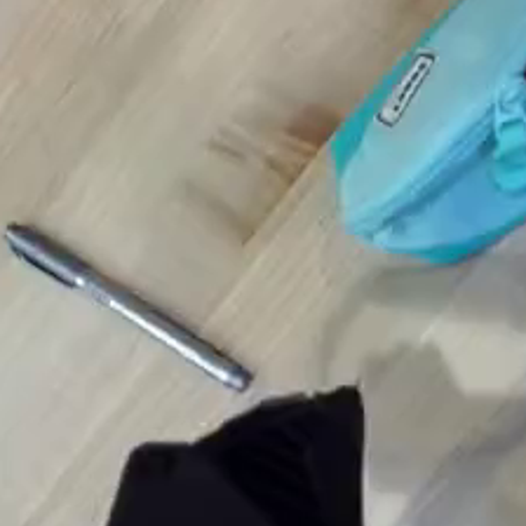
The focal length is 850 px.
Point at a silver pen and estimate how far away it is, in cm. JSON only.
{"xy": [36, 247], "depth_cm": 41.6}
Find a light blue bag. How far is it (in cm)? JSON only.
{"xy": [470, 142], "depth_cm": 30.9}
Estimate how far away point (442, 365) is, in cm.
39.0
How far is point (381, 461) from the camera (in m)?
0.40
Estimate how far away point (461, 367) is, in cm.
38.8
